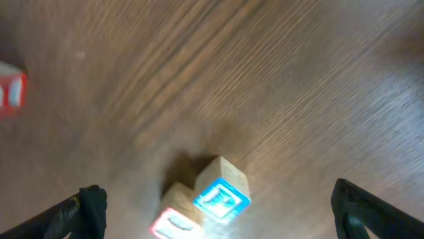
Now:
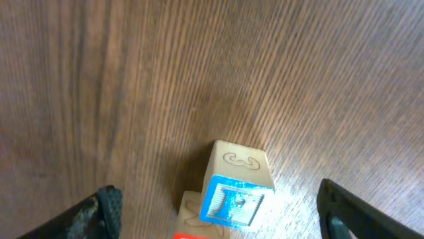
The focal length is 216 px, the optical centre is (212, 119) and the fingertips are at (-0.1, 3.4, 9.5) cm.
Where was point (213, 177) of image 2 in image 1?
[218, 179]
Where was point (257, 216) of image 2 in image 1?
[230, 215]
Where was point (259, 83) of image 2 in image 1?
[263, 133]
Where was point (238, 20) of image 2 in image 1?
[271, 93]
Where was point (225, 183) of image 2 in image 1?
[223, 185]
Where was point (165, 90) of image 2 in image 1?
[206, 111]
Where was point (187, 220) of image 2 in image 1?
[178, 202]
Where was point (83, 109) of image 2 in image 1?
[140, 96]
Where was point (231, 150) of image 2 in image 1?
[229, 166]
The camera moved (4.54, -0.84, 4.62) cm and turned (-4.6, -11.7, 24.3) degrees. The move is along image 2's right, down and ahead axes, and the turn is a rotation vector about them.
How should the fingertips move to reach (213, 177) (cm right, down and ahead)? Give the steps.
Match in image 1: (218, 179)
Lens distortion: small
Without the rotation = (218, 179) rotated by (4.6, 11.7, -24.3) degrees = (283, 146)
Shift in x = 283 - 213 = 70 px
Pixels from centre = 283 - 212 = 71 px
Depth = (focal length · move right - pixels from centre · move ahead) / shift = (216 · 4.54 - 71 · 4.62) / 70 = (980.64 - 328.02) / 70 = 652.62 / 70 = 9.3 cm
Right of the camera = (x - centre x) · depth / focal length = (213 - 212) · 9.3 / 216 = 0.0 cm
Down from the camera = (y - centre y) · depth / focal length = (177 - 119) · 9.3 / 216 = 2.5 cm
From the fingertips = (right, down, depth) - fingertips = (0.0, 2.5, 9.3) - (-0.1, 3.4, 9.5) = (0.1, -0.9, -0.2) cm
Between the fingers? yes
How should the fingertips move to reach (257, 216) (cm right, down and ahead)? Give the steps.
Match in image 1: (230, 215)
Lens distortion: small
Without the rotation = (230, 215) rotated by (4.6, 11.7, -24.3) degrees = (309, 175)
Shift in x = 309 - 257 = 52 px
Pixels from centre = 309 - 212 = 97 px
Depth = (focal length · move right - pixels from centre · move ahead) / shift = (216 · 4.54 - 97 · 4.62) / 52 = (980.64 - 448.14) / 52 = 532.5 / 52 = 10.2 cm
Right of the camera = (x - centre x) · depth / focal length = (257 - 212) · 10.2 / 216 = 2.1 cm
Down from the camera = (y - centre y) · depth / focal length = (216 - 119) · 10.2 / 216 = 4.6 cm
From the fingertips = (right, down, depth) - fingertips = (2.1, 4.6, 10.2) - (-0.1, 3.4, 9.5) = (2.2, 1.2, 0.7) cm
Between the fingers? maybe
